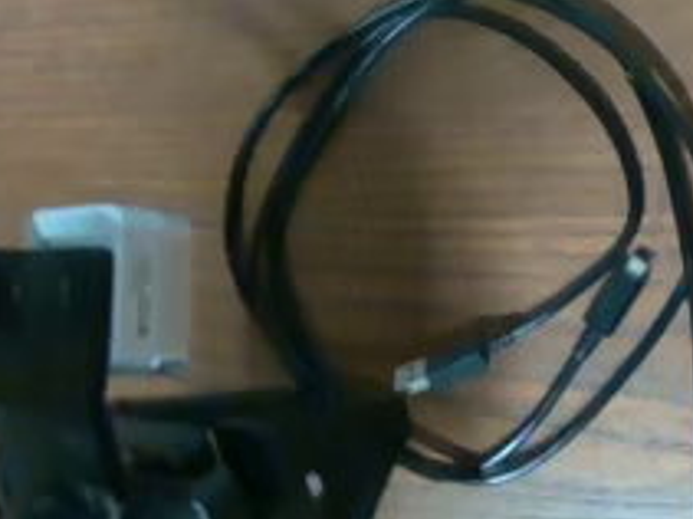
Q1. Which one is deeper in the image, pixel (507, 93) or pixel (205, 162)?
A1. pixel (205, 162)

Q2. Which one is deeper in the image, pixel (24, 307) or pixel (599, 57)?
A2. pixel (599, 57)

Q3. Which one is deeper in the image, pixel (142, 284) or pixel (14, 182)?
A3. pixel (14, 182)

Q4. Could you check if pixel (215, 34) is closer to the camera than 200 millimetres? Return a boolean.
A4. false

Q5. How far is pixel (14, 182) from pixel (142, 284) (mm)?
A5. roughly 203 millimetres

